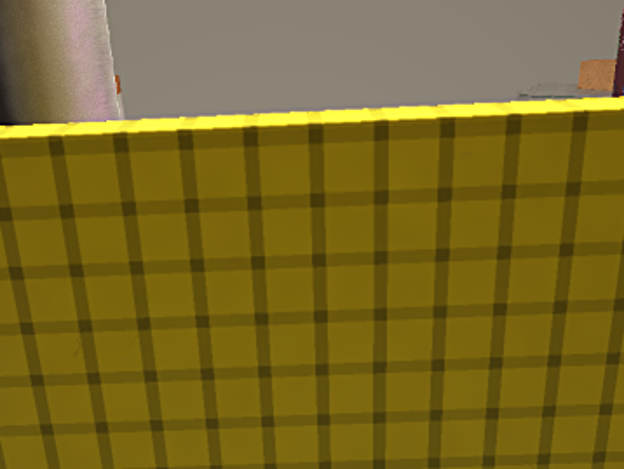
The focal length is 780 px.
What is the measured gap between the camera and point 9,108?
1.618 feet

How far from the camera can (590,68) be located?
8.099 ft

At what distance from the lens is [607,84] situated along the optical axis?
2.437 m

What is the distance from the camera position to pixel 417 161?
0.220 m

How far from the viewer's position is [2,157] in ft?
0.709

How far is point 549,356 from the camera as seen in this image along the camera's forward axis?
0.785ft

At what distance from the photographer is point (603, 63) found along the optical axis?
2433 mm

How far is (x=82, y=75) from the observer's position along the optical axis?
49.6cm

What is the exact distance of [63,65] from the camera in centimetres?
48.7
